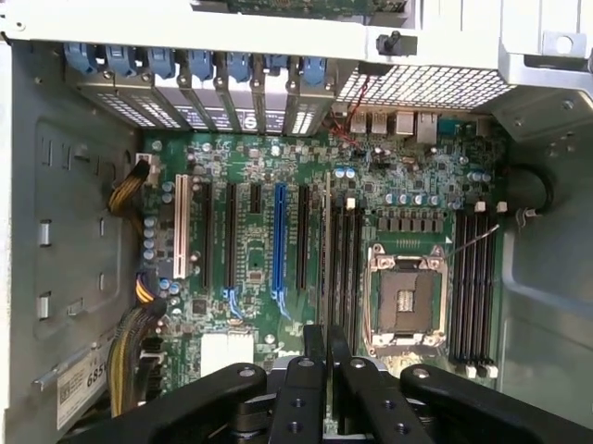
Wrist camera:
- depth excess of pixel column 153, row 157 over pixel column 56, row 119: 97 mm
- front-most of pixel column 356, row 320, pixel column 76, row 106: pixel column 76, row 106
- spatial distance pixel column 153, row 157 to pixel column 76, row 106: 81 mm
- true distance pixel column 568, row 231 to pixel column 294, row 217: 209 mm
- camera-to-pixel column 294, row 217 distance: 319 mm
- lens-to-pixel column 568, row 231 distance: 264 mm
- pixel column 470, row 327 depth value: 333 mm
